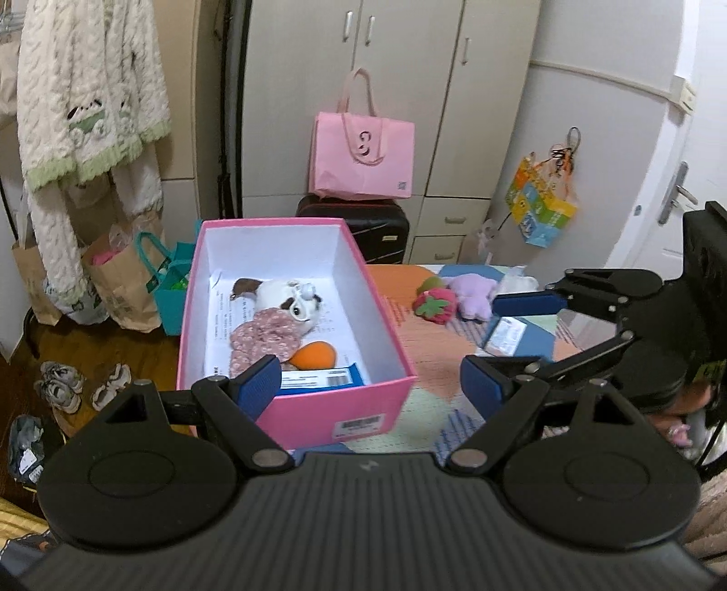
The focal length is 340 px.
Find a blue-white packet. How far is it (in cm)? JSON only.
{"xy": [318, 378], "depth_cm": 36.5}
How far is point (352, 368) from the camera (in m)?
0.393
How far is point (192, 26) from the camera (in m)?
0.756
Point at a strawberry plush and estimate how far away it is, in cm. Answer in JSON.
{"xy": [436, 305], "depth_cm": 48.9}
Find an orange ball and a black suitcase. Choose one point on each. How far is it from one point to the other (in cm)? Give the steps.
Orange ball: pixel (314, 355), depth ≈ 38.0 cm
Black suitcase: pixel (364, 223), depth ≈ 104.1 cm
Offset across the image ≈ 26.8 cm
Depth offset = 104.1 − 38.0 = 66.1 cm
Total distance = √(offset across the image² + depth offset²) = √(26.8² + 66.1²) = 71.3 cm
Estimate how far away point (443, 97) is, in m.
1.063
